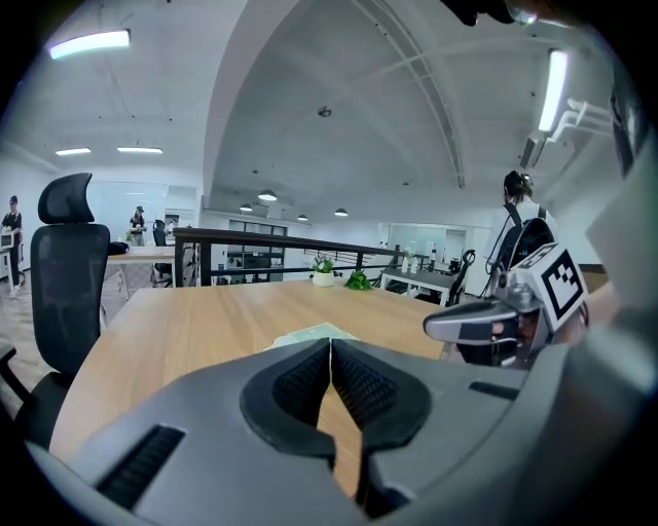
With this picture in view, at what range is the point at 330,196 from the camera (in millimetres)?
6196

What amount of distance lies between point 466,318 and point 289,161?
5.00 meters

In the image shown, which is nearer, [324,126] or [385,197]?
[324,126]

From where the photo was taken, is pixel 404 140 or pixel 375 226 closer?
pixel 404 140

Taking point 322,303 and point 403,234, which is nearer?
point 322,303

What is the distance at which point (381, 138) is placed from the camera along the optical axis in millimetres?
2780

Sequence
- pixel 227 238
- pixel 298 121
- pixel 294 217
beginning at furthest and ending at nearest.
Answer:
pixel 294 217
pixel 298 121
pixel 227 238

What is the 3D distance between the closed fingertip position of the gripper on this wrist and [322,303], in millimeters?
529

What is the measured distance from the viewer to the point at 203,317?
36.9 cm

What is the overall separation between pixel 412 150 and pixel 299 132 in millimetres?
2669

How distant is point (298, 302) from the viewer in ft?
1.98

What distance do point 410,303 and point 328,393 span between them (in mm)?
655

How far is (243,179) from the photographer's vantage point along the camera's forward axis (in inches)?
188.19

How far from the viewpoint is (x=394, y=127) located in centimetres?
240.5

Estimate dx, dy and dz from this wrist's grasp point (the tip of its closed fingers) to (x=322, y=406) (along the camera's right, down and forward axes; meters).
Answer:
(-0.017, 0.170, 0.080)

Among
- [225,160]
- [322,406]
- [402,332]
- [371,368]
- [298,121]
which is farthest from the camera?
[225,160]

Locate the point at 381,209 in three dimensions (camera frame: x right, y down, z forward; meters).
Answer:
(1.993, -1.991, 5.419)

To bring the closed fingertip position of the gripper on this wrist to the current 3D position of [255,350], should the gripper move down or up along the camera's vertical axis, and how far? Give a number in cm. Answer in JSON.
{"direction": "down", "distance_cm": 14.1}

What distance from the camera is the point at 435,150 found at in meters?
2.75

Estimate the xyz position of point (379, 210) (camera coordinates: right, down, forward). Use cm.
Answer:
(193.0, -196.7, 547.5)

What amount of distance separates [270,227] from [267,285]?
6201 millimetres

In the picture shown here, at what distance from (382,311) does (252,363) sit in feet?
2.02

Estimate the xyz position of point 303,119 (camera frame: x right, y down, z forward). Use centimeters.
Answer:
(-47.8, -282.2, 240.0)

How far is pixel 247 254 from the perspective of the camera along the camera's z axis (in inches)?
246.79

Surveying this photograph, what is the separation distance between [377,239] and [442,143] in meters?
3.84

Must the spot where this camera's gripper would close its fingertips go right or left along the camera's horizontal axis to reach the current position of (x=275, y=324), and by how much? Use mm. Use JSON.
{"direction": "left", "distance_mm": 163}

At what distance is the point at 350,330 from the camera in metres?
0.44
